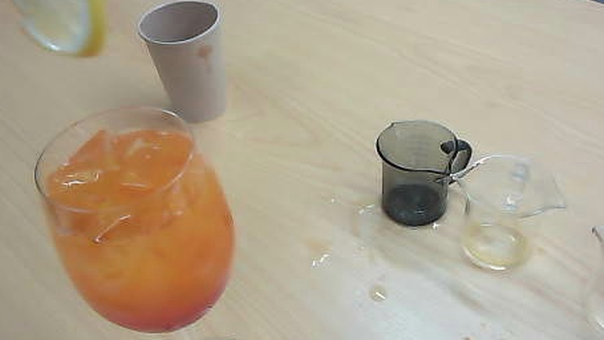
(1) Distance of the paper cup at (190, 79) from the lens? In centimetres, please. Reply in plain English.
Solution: Along the camera's viewing axis, the paper cup at (190, 79) is 54.5cm out.
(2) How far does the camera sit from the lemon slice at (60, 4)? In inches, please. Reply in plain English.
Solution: In this image, the depth of the lemon slice at (60, 4) is roughly 8.1in.
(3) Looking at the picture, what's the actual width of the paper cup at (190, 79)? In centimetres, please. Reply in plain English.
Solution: The width of the paper cup at (190, 79) is 6.0cm.
